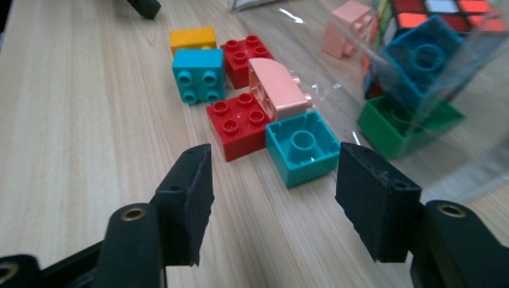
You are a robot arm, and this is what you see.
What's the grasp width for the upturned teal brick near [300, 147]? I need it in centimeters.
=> 3.4 centimeters.
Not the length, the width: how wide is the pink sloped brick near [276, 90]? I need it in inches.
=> 1.0 inches.
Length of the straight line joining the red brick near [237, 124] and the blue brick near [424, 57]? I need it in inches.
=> 3.9 inches.
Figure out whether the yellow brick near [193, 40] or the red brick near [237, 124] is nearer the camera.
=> The red brick.
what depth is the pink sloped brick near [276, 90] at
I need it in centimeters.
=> 14.9 centimeters.
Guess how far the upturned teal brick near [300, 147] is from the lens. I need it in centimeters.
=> 14.6 centimeters.
